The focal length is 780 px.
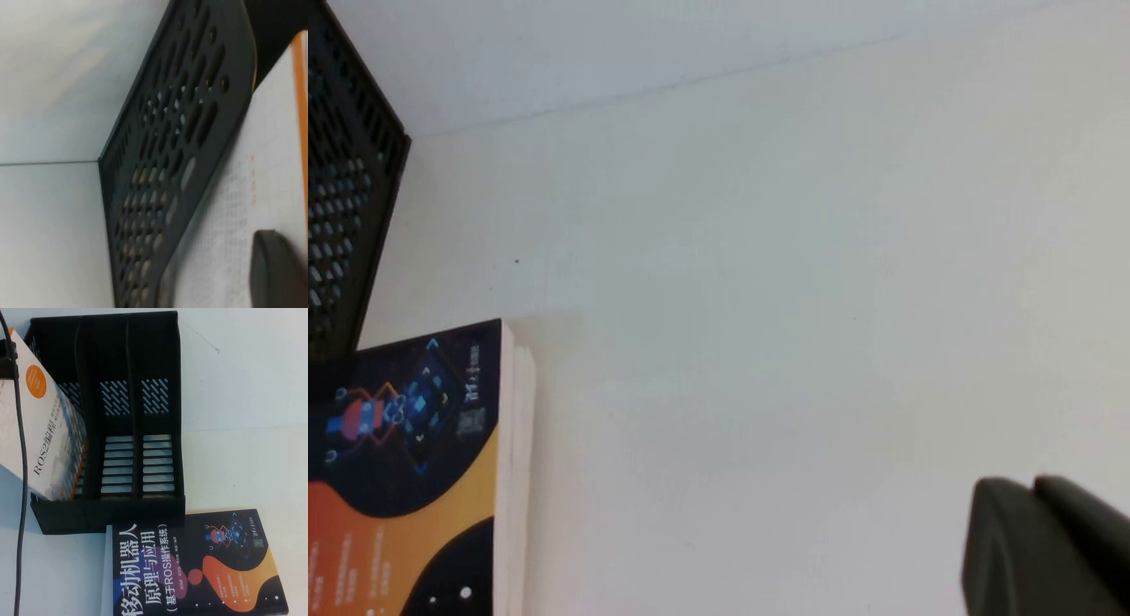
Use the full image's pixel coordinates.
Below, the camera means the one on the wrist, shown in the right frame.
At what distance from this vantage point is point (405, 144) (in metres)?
0.630

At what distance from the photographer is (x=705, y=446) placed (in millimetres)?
411

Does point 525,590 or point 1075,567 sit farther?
point 525,590

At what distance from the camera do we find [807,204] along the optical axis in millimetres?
508

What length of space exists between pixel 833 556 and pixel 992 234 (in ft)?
0.718

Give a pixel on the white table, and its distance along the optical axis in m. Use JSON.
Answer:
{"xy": [822, 256], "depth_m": 0.478}

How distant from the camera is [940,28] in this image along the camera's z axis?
1.950 feet

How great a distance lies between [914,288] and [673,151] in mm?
215

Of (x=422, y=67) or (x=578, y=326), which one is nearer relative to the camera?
(x=578, y=326)

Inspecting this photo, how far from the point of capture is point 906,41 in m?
0.595

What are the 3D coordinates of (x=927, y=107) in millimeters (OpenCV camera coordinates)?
(147, -152, 545)

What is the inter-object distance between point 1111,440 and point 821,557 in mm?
149

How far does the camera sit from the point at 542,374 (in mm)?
463

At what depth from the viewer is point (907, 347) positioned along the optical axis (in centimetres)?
42.6

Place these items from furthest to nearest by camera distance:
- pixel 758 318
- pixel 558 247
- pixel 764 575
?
pixel 558 247, pixel 758 318, pixel 764 575

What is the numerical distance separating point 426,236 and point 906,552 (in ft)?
1.292

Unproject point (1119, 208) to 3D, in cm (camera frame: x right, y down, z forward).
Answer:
(23.5, -6.8, 45.8)

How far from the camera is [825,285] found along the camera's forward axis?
0.464m
